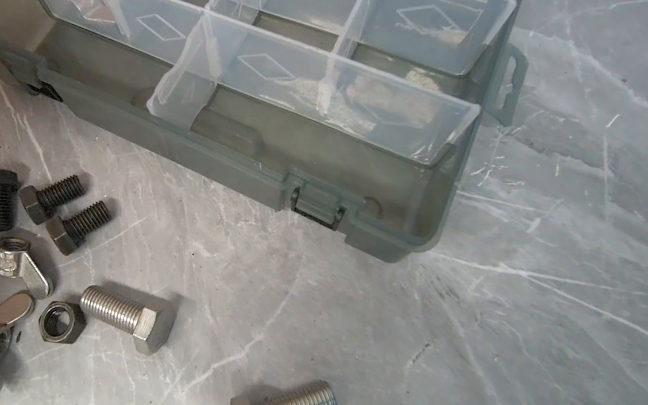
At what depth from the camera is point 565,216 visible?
9.94 inches

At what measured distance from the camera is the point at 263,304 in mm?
211

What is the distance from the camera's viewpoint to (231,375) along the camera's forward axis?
196mm

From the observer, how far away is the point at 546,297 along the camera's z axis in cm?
23.4

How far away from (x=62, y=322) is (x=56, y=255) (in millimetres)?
39

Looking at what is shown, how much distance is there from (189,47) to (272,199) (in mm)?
88

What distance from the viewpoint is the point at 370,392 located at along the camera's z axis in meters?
0.20

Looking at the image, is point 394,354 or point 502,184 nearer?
point 394,354

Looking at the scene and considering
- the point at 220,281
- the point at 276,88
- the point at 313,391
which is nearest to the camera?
the point at 313,391

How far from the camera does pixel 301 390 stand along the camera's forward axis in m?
0.20

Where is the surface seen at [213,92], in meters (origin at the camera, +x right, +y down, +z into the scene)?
(-0.075, -0.069, 0.253)

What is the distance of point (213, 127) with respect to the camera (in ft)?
0.80

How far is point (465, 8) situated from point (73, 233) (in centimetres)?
24.6

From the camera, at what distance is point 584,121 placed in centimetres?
27.7

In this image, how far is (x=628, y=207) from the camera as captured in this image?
0.848 ft

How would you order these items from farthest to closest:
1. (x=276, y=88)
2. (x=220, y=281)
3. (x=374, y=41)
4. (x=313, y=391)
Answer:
(x=374, y=41) > (x=276, y=88) > (x=220, y=281) > (x=313, y=391)

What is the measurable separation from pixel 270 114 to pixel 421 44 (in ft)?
0.33

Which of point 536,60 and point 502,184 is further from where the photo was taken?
point 536,60

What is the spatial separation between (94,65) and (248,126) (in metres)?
0.12

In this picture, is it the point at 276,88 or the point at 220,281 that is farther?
the point at 276,88

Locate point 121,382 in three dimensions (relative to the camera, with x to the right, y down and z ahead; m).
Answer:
(-0.108, 0.091, 0.186)

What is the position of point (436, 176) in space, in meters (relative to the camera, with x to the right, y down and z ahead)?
(0.056, -0.012, 0.227)

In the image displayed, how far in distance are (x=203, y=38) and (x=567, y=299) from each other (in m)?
0.23
